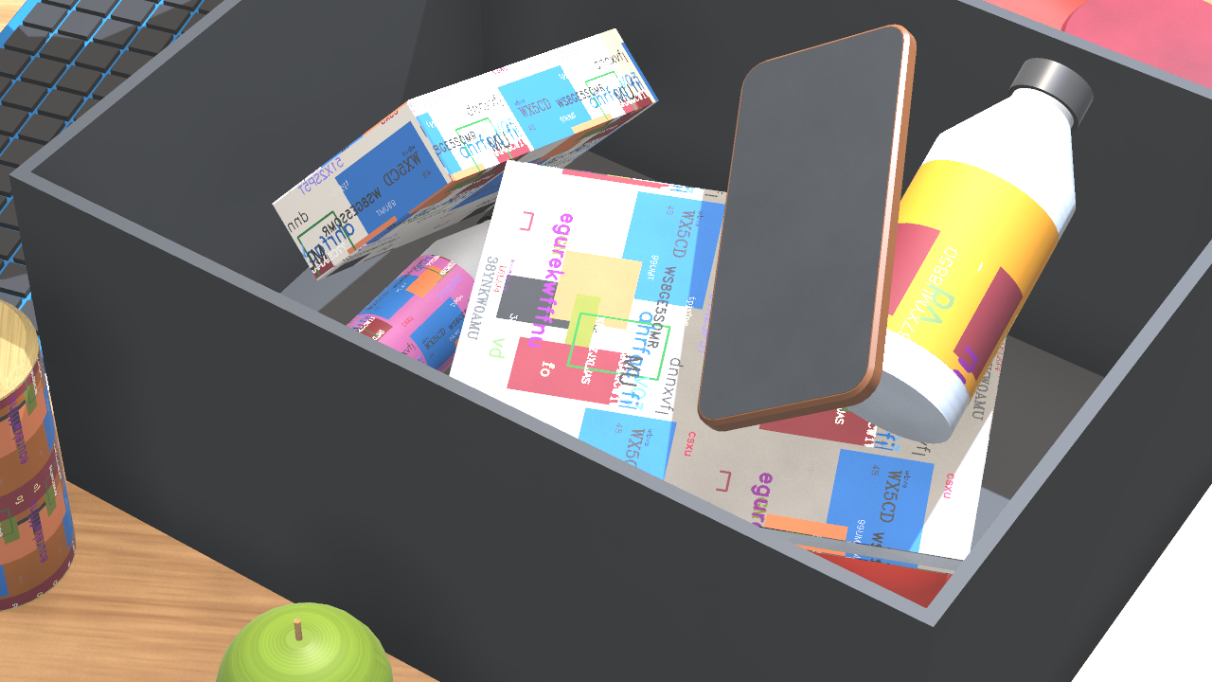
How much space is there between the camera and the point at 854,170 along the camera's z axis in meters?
1.092

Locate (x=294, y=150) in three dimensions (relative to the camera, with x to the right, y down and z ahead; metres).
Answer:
(-0.135, -0.083, 1.267)

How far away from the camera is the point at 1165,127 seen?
1.164 m

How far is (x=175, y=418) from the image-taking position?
3.763ft

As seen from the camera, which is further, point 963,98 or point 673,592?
point 963,98

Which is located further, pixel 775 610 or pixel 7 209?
pixel 7 209

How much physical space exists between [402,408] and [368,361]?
0.021 meters

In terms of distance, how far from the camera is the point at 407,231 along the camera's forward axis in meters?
1.222

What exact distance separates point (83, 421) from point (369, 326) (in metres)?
0.126

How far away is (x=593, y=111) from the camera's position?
1.244 m

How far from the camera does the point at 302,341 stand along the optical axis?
1.063 meters

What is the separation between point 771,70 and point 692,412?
139mm

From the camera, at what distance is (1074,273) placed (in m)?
1.241

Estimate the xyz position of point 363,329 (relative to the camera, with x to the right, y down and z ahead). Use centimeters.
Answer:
(-10.2, -0.5, 122.9)

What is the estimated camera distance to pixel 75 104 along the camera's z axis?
1.378m

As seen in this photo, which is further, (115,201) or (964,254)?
(115,201)

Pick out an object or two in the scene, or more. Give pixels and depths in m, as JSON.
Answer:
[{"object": "box", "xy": [461, 151], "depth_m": 1.168}]

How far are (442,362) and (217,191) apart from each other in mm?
119
